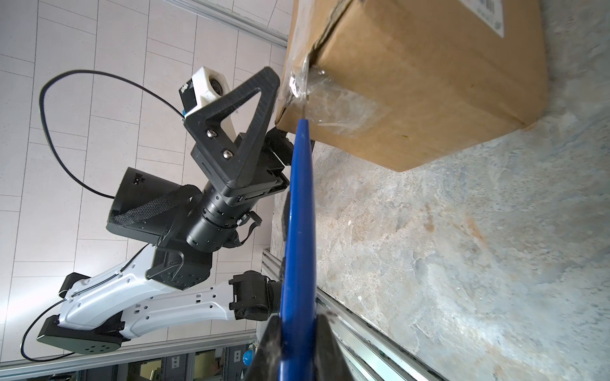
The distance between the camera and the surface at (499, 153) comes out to 18 centimetres.
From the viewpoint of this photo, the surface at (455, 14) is 11 centimetres away.
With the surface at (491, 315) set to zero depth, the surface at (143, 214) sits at 3 centimetres.
